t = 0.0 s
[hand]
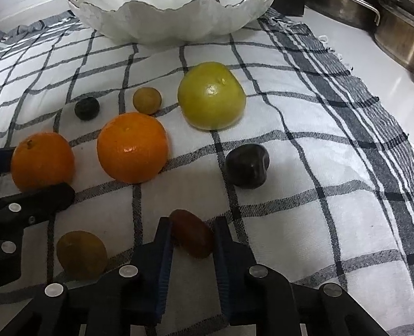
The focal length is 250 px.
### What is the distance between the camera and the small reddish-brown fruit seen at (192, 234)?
Maybe 11.7 cm.

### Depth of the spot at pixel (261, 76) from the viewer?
23.0 cm or so.

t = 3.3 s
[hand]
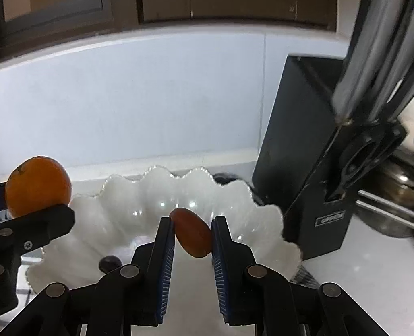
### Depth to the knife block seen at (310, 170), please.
It's about 21.6 cm away.

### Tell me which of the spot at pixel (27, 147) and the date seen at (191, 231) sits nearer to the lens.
That's the date seen at (191, 231).

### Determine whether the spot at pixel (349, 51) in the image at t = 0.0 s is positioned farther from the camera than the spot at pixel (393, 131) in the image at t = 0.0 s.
yes

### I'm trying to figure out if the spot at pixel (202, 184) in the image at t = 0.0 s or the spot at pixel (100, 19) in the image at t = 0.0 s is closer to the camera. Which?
the spot at pixel (202, 184) in the image at t = 0.0 s

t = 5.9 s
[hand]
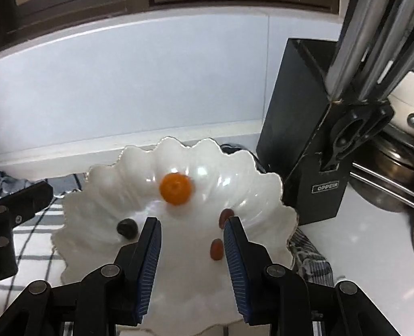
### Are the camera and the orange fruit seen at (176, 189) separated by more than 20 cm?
yes

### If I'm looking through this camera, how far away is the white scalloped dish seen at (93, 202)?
The camera is 31.6 cm from the white scalloped dish seen at (93, 202).

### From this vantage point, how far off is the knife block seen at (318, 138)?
23.3 cm or so.

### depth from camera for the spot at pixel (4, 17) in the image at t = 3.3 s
30.8 cm, roughly.

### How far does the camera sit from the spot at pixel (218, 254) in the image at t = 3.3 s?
The spot at pixel (218, 254) in the image at t = 3.3 s sits about 9.4 cm away.

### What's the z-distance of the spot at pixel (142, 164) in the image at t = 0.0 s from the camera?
I'd estimate 13.8 cm.

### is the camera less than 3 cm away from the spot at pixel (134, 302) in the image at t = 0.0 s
no

